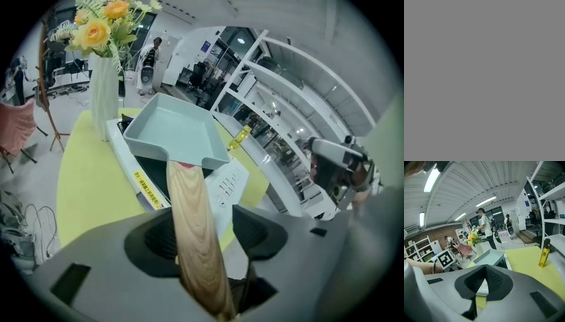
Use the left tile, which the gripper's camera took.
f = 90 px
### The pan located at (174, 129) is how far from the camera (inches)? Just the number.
6.1

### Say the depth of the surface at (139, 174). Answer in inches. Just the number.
5.4

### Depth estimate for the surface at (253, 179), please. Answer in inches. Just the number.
16.9

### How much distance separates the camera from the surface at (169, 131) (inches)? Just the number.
5.8

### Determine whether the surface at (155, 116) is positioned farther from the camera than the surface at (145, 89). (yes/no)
no

